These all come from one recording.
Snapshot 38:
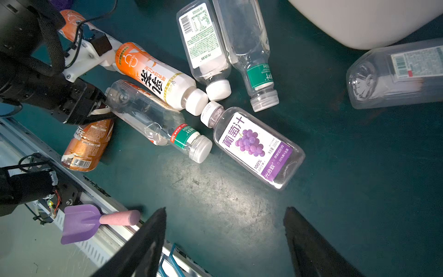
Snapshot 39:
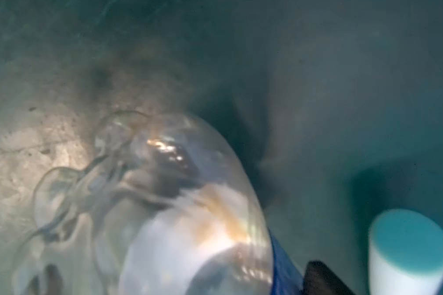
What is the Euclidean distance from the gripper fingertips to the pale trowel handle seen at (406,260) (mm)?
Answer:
87 millimetres
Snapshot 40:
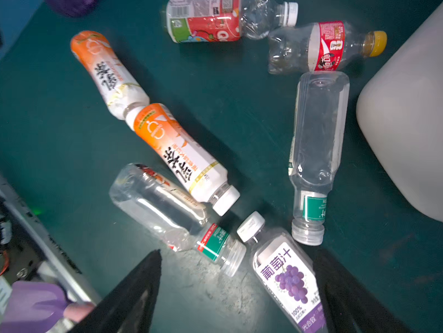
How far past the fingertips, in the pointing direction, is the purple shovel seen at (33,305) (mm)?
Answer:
110 millimetres
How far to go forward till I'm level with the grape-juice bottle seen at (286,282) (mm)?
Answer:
78 millimetres
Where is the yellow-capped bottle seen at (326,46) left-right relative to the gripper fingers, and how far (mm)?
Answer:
Right by 126 millimetres
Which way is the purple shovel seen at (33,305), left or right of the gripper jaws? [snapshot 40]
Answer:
Left
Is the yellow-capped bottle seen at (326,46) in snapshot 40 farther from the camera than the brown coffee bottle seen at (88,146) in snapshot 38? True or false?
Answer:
False
